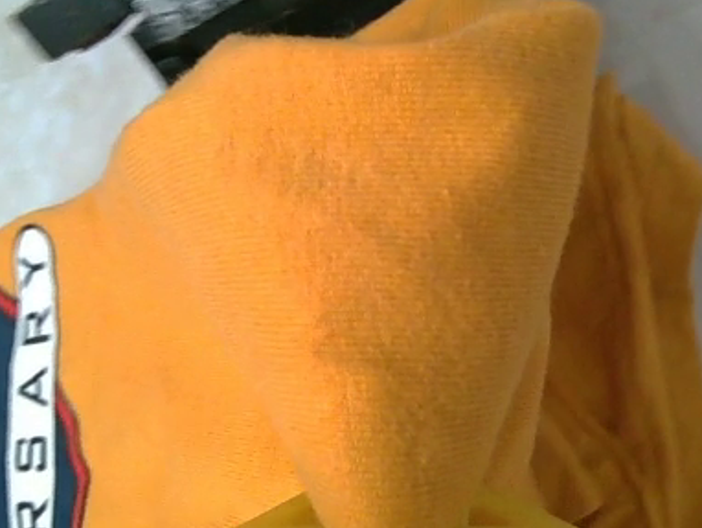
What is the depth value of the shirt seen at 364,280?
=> About 6.4 centimeters
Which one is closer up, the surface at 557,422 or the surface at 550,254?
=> The surface at 550,254
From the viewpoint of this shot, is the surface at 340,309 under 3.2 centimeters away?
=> No
